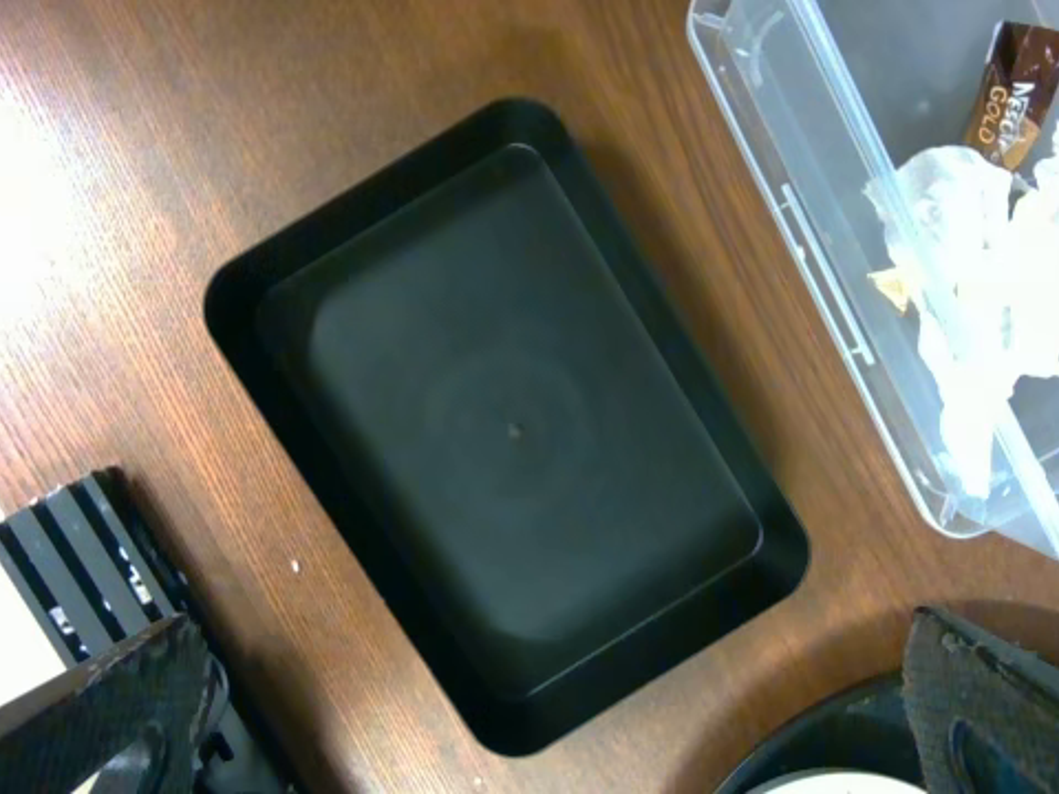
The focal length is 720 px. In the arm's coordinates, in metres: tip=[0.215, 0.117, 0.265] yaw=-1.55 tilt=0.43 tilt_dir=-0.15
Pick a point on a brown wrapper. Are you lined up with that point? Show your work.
Brown wrapper: at (1029, 54)
Where the gripper would land: (519, 446)
Gap right in the image ≈ 0.253 m
Gap up in the image ≈ 0.200 m
Image right, in the arm's axes = (cos(yaw), sin(yaw)) = (cos(-1.55), sin(-1.55)) = (0.021, -1.000)
Image up, in the arm's axes = (-sin(yaw), cos(yaw)) = (1.000, 0.021)
Move = gap right * image right + gap up * image up = 0.253 * (0.021, -1.000) + 0.200 * (1.000, 0.021) = (0.205, -0.249) m
New position = tip + move = (0.215, 0.117) + (0.205, -0.249) = (0.420, -0.132) m
Distance to move = sqrt(0.205^2 + (-0.249)^2) = 0.323 m
Lined up (within 0.02 m)? 0.323 >= 0.02, so no
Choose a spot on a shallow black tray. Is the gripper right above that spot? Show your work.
Shallow black tray: at (455, 342)
Where the gripper would land: (519, 446)
Gap right in the image ≈ -0.033 m
Gap up in the image ≈ 0.053 m
Image right, in the arm's axes = (cos(yaw), sin(yaw)) = (cos(-1.55), sin(-1.55)) = (0.021, -1.000)
Image up, in the arm's axes = (-sin(yaw), cos(yaw)) = (1.000, 0.021)
Move = gap right * image right + gap up * image up = -0.033 * (0.021, -1.000) + 0.053 * (1.000, 0.021) = (0.052, 0.034) m
New position = tip + move = (0.215, 0.117) + (0.052, 0.034) = (0.267, 0.151) m
Distance to move = sqrt(0.052^2 + 0.034^2) = 0.062 m
Lined up (within 0.02 m)? 0.062 >= 0.02, so no
